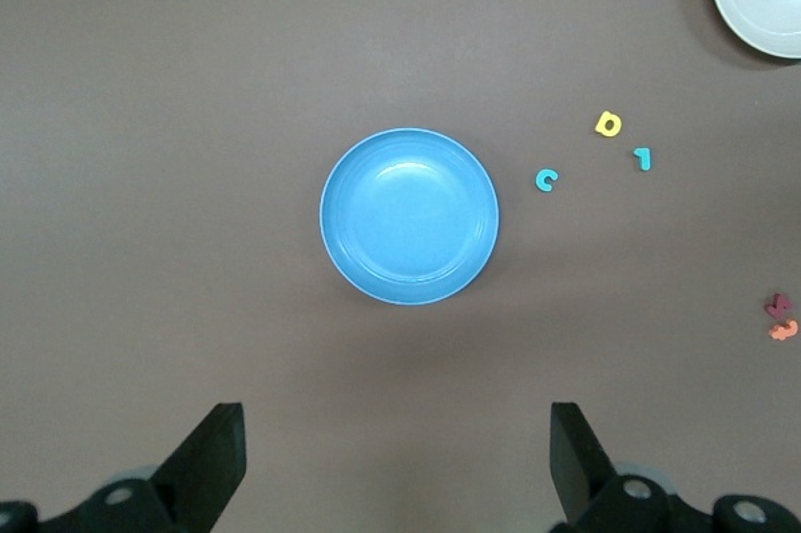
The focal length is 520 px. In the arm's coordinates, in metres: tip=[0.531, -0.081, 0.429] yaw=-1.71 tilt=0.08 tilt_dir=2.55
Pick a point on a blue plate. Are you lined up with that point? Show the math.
Blue plate: pixel (408, 199)
Going straight down, the gripper lands at: (437, 211)
Gap right in the picture ≈ -0.032 m
Gap up in the picture ≈ 0.014 m
Picture right, in the arm's axes = (cos(yaw), sin(yaw)) = (cos(-1.71), sin(-1.71)) = (-0.139, -0.990)
Picture up, in the arm's axes = (-sin(yaw), cos(yaw)) = (0.990, -0.139)
Move = gap right × picture right + gap up × picture up = -0.032 × (-0.139, -0.990) + 0.014 × (0.990, -0.139) = (0.018, 0.030) m
Target = tip + move = (0.531, -0.081) + (0.018, 0.030) = (0.549, -0.051) m
Distance to move = √(0.018² + 0.030²) = 0.035 m
Lined up (within 0.02 m)? 0.035 ≥ 0.02, so no
